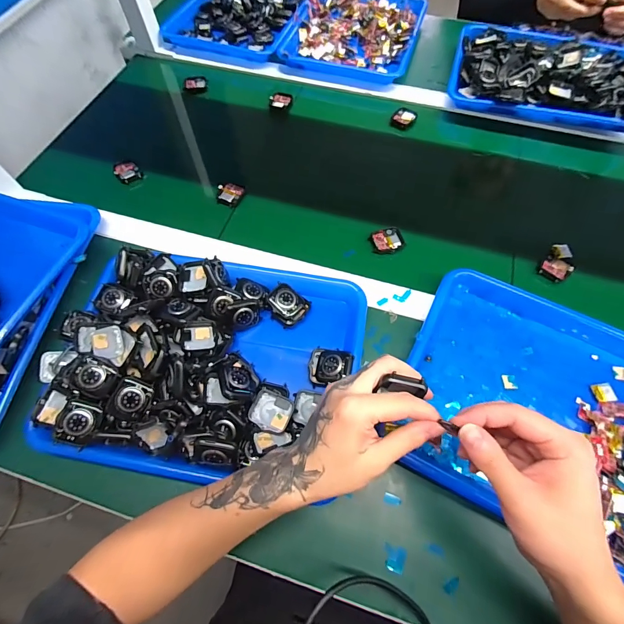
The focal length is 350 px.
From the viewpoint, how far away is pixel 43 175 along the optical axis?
0.546 meters

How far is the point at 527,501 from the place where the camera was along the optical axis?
8.74 inches

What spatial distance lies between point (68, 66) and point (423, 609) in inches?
67.21

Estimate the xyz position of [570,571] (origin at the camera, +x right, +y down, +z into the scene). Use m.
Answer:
(0.159, 0.160, 0.213)

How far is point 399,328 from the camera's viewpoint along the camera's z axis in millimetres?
430

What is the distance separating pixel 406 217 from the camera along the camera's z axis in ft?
2.221

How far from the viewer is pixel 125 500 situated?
0.486 meters

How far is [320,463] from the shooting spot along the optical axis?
258 millimetres

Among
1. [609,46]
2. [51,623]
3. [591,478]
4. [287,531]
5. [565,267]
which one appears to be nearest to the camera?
[591,478]

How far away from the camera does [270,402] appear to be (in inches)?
14.65

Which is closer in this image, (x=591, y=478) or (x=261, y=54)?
(x=591, y=478)

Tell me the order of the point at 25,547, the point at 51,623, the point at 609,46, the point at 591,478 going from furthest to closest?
1. the point at 25,547
2. the point at 609,46
3. the point at 51,623
4. the point at 591,478

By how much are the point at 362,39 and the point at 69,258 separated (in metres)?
0.679

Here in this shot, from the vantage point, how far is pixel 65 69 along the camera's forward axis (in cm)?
119.3

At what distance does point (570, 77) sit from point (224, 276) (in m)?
0.642

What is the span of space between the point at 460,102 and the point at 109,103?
63.8cm

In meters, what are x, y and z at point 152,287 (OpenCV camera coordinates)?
(-0.189, -0.028, 0.410)

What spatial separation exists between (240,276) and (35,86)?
1265 mm

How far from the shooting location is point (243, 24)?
710mm

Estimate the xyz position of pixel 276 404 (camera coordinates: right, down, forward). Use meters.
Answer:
(-0.037, 0.099, 0.371)

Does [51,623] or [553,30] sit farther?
[553,30]

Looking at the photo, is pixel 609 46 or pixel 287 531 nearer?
pixel 287 531

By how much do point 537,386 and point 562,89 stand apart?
1.655 feet
